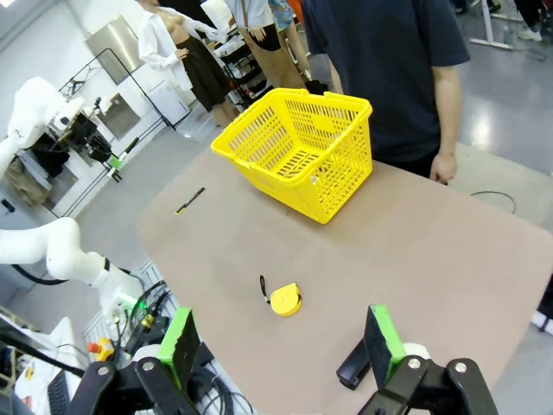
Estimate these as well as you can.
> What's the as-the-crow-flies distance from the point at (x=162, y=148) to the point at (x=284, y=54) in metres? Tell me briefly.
Close to 2.45 metres.
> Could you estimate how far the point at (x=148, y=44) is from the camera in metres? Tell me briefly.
Around 1.95 metres.
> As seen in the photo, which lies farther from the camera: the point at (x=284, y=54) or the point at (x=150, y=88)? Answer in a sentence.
I'd go with the point at (x=150, y=88).
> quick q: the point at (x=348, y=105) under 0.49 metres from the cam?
No.
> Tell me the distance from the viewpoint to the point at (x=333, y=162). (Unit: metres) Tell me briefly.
Looks like 0.60 metres.
